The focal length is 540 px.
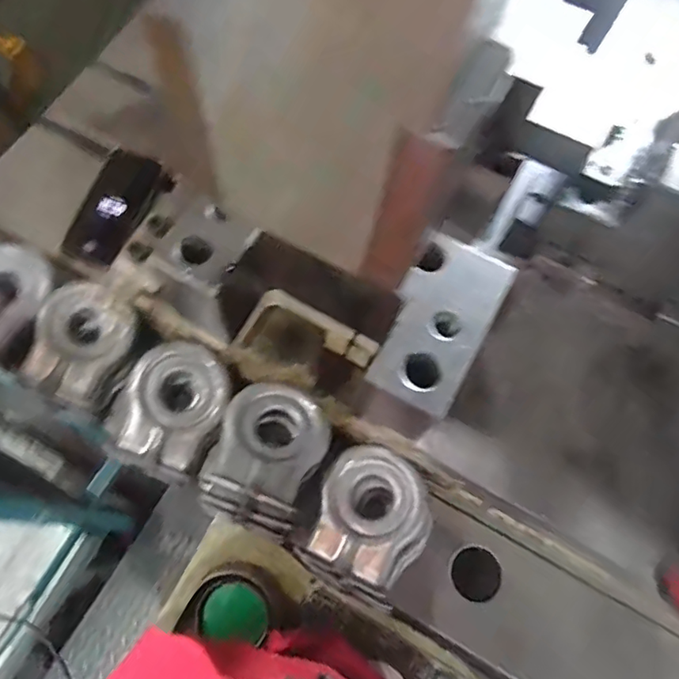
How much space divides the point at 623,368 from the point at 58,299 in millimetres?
540

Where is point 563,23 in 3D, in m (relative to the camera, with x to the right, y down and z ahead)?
(0.173, -0.247, 0.439)

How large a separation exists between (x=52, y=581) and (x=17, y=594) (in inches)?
2.08

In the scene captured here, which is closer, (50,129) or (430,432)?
(430,432)

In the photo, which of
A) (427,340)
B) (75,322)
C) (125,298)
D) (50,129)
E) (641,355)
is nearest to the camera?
(427,340)

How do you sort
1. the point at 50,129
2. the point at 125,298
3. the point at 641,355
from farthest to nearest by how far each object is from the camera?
the point at 50,129
the point at 641,355
the point at 125,298

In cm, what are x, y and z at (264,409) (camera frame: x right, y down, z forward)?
(-7.2, 6.7, 51.3)

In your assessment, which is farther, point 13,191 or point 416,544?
point 13,191

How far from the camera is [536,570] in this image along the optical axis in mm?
554

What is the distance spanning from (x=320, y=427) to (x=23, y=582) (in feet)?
2.23

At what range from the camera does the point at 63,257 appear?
60.2cm

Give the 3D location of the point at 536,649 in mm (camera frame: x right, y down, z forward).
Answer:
(191, 304, 549)

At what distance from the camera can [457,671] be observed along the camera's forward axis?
530 mm

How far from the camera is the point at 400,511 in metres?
0.49

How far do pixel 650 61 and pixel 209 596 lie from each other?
66.4 cm

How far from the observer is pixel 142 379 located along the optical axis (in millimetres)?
505

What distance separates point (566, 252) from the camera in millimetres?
516

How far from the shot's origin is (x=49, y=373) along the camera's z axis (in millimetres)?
511

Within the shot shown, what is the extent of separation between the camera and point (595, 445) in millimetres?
476

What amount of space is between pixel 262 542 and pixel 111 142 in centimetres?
52.4

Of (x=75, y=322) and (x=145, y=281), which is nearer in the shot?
(x=145, y=281)

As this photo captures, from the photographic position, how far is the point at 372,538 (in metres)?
0.48
